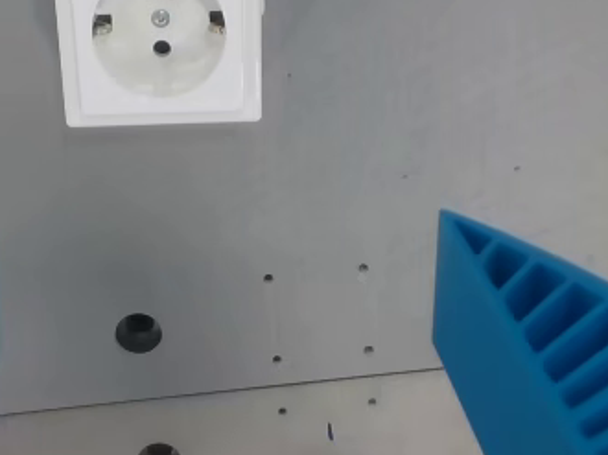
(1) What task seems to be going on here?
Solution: It isn't clear, but the gripper is near a power socket, so it may be a plugging task.
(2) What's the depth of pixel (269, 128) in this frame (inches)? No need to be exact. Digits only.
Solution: 16
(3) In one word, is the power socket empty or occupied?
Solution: Empty
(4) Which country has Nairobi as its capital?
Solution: Kenya
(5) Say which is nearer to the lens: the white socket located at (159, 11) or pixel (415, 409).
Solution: white socket located at (159, 11)
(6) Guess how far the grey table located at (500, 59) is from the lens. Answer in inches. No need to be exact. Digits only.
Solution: 16
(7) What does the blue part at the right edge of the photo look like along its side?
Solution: It has a row of hollow slots separated by thin ribs.
